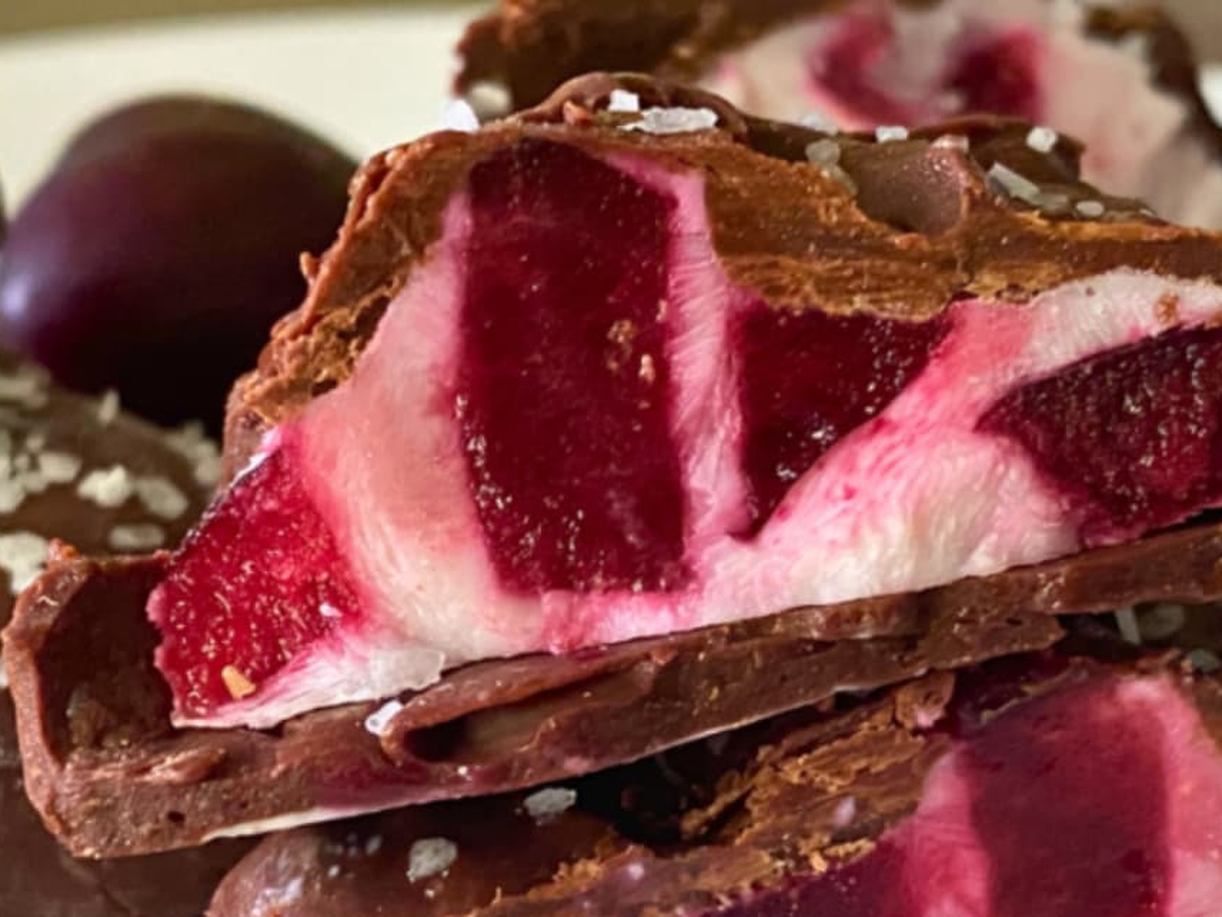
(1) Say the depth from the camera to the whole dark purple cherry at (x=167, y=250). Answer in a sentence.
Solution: The camera sees the whole dark purple cherry at (x=167, y=250) at a depth of 0.169 metres.
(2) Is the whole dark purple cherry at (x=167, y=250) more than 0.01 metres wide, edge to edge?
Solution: yes
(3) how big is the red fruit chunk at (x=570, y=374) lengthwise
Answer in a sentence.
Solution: A ruler laid along the red fruit chunk at (x=570, y=374) would read about 0.018 metres.
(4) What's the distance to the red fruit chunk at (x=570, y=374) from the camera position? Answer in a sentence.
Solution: In camera coordinates, the red fruit chunk at (x=570, y=374) has a depth of 0.113 metres.
